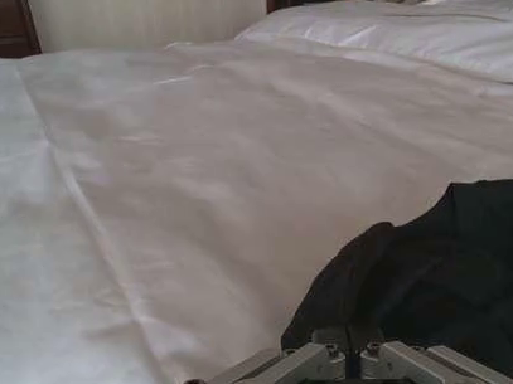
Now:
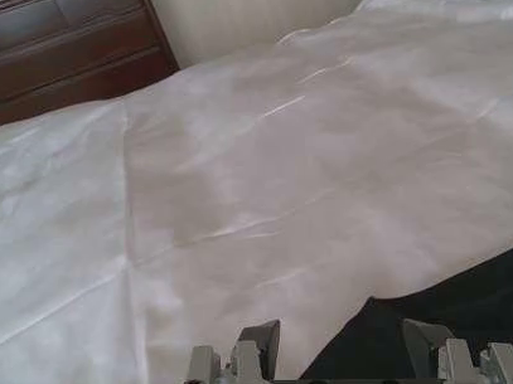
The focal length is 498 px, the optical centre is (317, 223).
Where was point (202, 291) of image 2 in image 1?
[115, 164]
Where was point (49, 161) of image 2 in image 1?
out of view
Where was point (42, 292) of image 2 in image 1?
out of view
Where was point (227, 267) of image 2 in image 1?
[133, 155]
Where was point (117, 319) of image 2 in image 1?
[45, 173]
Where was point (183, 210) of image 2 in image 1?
[91, 127]
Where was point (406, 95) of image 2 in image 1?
[270, 87]
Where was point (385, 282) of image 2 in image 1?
[247, 167]
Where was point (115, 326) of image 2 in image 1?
[44, 176]
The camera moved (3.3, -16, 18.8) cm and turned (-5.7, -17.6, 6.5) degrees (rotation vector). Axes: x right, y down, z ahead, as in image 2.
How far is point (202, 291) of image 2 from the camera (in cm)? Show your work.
In image 1: (115, 164)
Lens distortion: small
Without the rotation = (115, 164) rotated by (5.7, 17.6, -6.5) degrees = (269, 133)
Disparity in y = 133 − 291 = -158 px
Pixels from centre = 133 − 223 = -90 px
Depth = (focal length × move down − pixels from centre × move ahead) ÷ disparity = (498 × (-16) − (-90) × 18.8) ÷ (-158) = (-7968 − (-1692)) ÷ (-158) = -6276 ÷ (-158) = 39.7 cm
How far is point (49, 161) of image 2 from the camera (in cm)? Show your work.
In image 1: out of view, so can't triangulate
Estimated depth ≈ 79.7 cm
